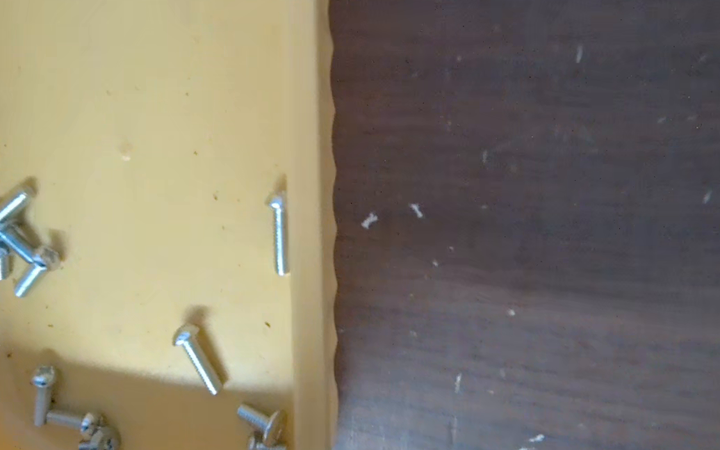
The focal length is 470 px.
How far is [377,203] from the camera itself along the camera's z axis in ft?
0.47

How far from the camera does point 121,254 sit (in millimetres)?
156

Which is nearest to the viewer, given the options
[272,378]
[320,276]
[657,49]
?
[320,276]

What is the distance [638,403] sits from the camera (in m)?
0.14

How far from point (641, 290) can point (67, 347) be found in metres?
0.19

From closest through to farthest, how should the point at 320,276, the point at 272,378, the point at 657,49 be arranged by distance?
the point at 320,276, the point at 657,49, the point at 272,378

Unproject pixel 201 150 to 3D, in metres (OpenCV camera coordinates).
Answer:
(-0.052, -0.022, 0.147)

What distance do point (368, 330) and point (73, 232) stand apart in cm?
11.0

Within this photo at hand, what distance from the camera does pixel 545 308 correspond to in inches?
5.55

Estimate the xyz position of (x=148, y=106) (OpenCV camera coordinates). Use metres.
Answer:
(-0.070, -0.036, 0.148)

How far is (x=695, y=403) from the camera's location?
0.14 meters

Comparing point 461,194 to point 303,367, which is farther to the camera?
point 461,194

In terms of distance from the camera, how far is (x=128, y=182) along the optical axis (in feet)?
0.50

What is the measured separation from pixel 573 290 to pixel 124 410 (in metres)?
0.16

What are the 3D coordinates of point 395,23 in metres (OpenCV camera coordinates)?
(0.009, -0.053, 0.139)

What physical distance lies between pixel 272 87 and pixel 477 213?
70mm

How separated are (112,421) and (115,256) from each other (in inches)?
2.39

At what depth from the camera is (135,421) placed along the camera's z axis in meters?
0.16

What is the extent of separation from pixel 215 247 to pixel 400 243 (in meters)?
0.06

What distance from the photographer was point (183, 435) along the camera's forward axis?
16.2cm

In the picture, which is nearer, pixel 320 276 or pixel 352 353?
pixel 320 276

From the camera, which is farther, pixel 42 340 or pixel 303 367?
pixel 42 340

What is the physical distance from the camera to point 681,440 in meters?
0.14
